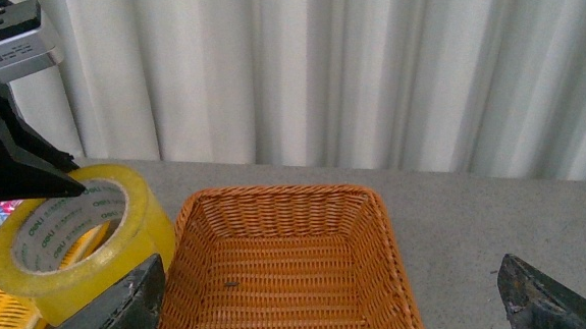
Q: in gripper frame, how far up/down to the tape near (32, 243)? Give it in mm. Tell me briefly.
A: Shift 119 millimetres down.
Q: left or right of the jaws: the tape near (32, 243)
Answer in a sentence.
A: Compared with the jaws, the tape near (32, 243) is off to the left.
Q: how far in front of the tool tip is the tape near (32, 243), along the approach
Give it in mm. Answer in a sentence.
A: Along the gripper's pointing direction, the tape near (32, 243) lies ahead of the fingertips by 149 millimetres.
